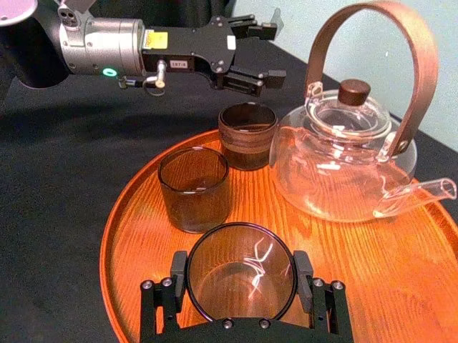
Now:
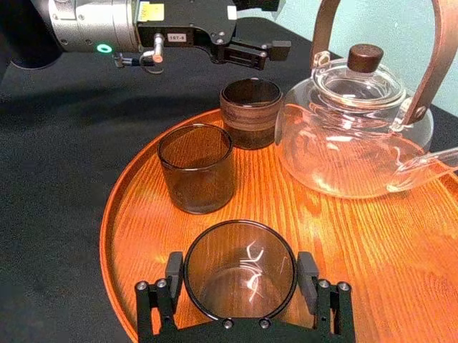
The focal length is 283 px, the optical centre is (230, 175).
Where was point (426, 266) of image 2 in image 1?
[408, 290]
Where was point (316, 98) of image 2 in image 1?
[309, 126]
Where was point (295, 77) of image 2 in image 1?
[289, 99]
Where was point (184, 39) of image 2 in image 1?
[185, 66]
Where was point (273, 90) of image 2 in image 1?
[268, 114]
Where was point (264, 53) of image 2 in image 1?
[260, 82]
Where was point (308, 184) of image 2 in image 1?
[300, 207]
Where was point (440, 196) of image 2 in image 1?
[423, 221]
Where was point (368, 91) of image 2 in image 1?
[356, 122]
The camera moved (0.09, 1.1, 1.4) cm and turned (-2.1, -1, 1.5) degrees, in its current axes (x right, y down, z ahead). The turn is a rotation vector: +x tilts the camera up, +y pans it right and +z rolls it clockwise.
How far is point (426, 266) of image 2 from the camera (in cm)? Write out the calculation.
Same point in image 1: (408, 290)
Lens distortion: small
With the camera's turn undone = (408, 290) rotated by (2.1, 1, -1.5) degrees = (415, 275)
Parallax in x = 415 - 426 = -11 px
Pixels from centre = 415 - 230 = 185 px
Depth = (focal length * move right - pixels from centre * move ahead) / parallax = (283 * 0.09 - 185 * 1.4) / (-11) = (25.47 - 259) / (-11) = -233.53 / (-11) = 21.2 cm
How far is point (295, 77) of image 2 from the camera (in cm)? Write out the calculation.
Same point in image 1: (289, 99)
Lens distortion: small
With the camera's turn undone = (289, 99) rotated by (2.1, 1, -1.5) degrees = (293, 86)
Parallax in y = 86 - 77 = 9 px, too small to triangulate
Depth ~ 47.9 cm
